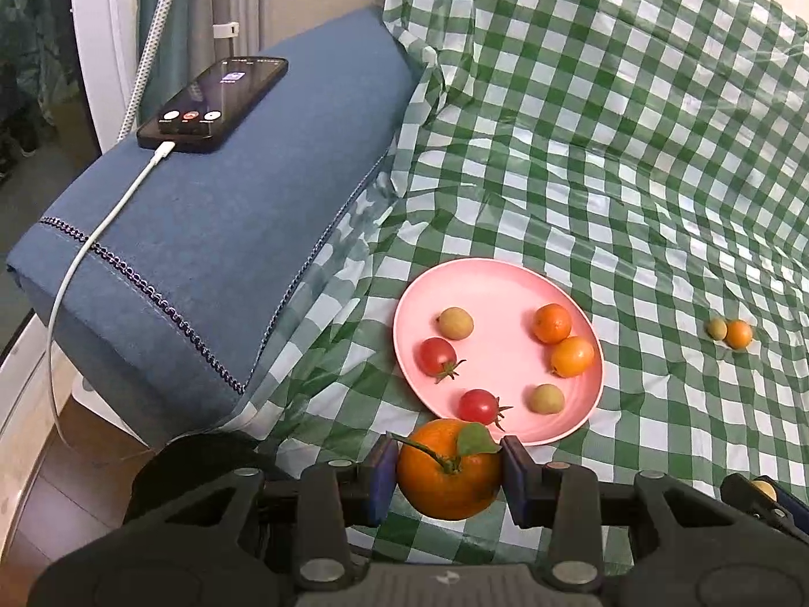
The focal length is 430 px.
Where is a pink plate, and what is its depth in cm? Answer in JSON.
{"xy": [502, 295], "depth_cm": 42.8}
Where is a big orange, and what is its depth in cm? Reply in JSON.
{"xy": [438, 493], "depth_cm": 12.9}
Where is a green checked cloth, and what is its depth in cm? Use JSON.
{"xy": [627, 128], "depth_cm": 58.6}
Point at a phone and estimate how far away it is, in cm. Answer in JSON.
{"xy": [213, 104], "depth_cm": 25.9}
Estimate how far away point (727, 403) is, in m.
0.421
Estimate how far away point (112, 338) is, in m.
0.177
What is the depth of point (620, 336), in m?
0.448
